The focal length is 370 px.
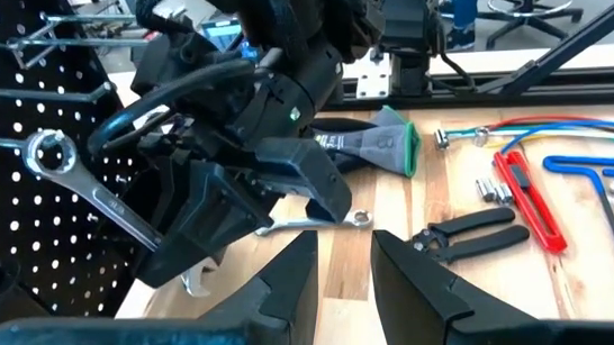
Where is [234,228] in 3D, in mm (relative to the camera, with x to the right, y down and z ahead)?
(-45, 35, 225)

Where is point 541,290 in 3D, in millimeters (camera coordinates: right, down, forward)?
(216, 109, 325)

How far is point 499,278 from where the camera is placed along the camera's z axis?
341mm

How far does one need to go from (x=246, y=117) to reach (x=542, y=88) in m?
0.488

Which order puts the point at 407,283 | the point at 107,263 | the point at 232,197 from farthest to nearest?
the point at 107,263 > the point at 232,197 > the point at 407,283

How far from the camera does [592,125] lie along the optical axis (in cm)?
45.9

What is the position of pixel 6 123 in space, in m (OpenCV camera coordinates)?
(-0.212, -0.035, 0.260)

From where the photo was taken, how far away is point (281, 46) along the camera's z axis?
0.778 ft

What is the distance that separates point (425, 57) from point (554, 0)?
2.837m

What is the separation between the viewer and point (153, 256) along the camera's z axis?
0.683ft

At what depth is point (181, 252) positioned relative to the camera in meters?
0.211

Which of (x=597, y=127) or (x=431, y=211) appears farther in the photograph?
(x=597, y=127)

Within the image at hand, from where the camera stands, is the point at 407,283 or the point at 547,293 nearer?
the point at 407,283

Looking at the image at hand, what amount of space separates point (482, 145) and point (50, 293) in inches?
19.57

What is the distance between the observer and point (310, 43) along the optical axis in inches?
9.97

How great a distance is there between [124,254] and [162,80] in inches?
9.80

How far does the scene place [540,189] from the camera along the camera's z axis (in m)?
0.410

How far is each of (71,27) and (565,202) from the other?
504mm

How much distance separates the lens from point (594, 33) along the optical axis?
443mm

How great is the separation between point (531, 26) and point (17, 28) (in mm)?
2874

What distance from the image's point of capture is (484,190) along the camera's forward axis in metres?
0.413

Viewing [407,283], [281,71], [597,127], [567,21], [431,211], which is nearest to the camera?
[407,283]

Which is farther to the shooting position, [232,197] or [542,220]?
[542,220]
